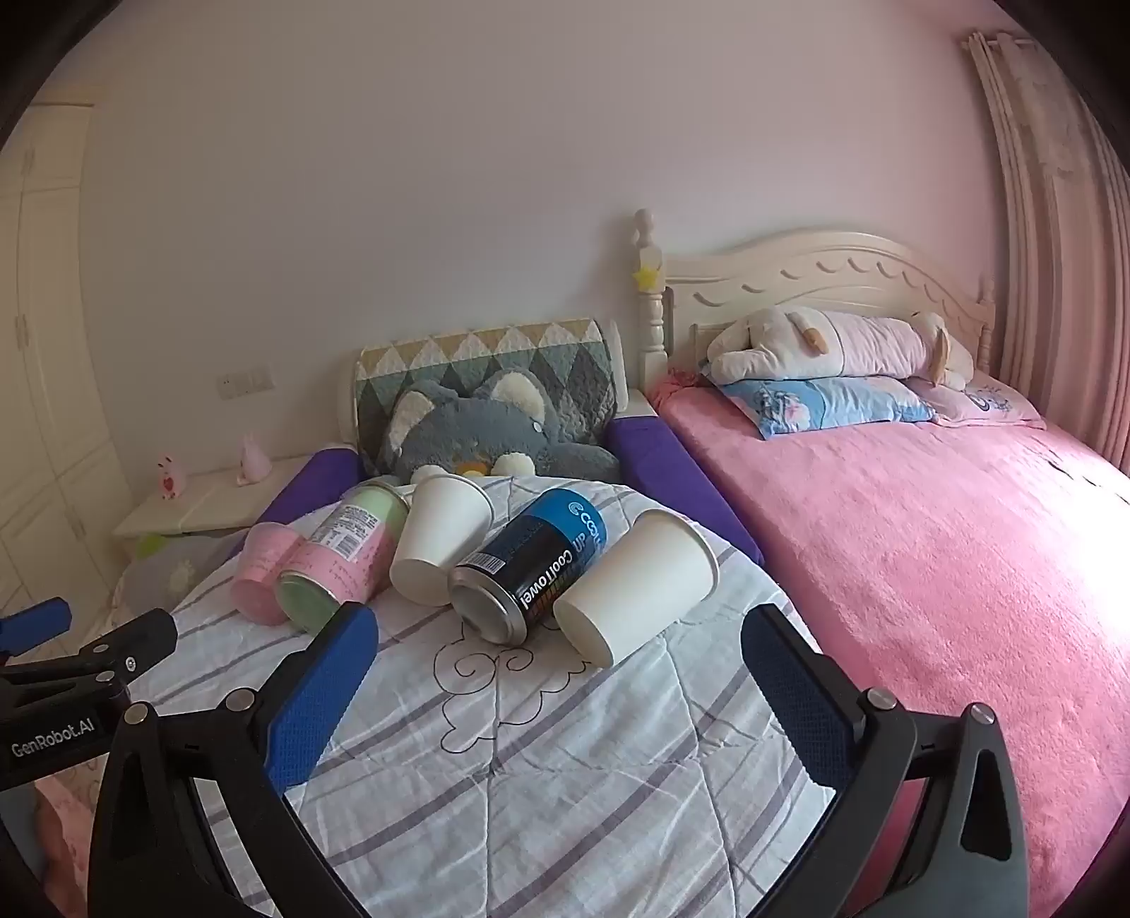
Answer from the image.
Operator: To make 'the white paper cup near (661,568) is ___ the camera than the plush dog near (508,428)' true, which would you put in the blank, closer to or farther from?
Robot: closer to
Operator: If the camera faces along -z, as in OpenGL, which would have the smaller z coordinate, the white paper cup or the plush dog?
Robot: the plush dog
